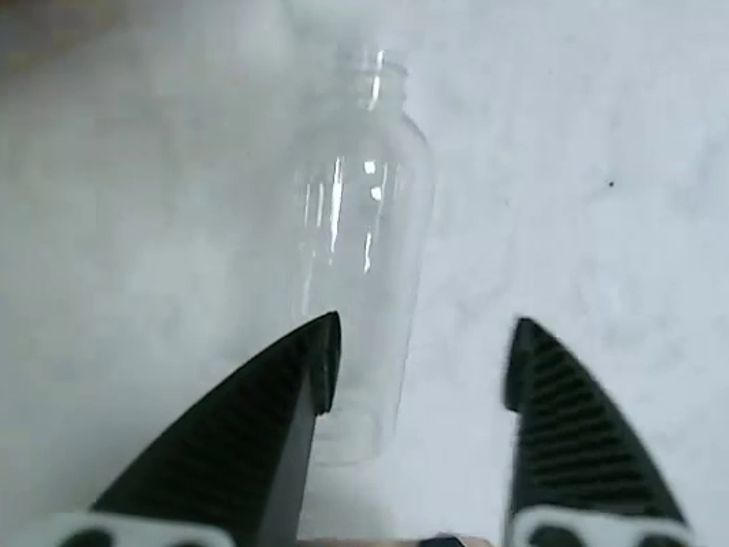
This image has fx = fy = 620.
I'm wondering how far the surface at (41, 117) is from the surface at (384, 305). Measure in millimeters. 118
How far off is the surface at (384, 305) from whoever took this picture? Measure in millimeters. 197
Depth of the surface at (433, 3) from the viewer? Measure in millimeters. 172
What distance is the surface at (169, 276) from the camera at? Measure in millimeters. 201
Tell me how far into the scene the surface at (184, 65) sits, measured from the camera. Measure in millimeters. 183
In three-dimensional space, how far apart are the surface at (169, 276) and the surface at (433, 3)? Measure in millimeters. 115
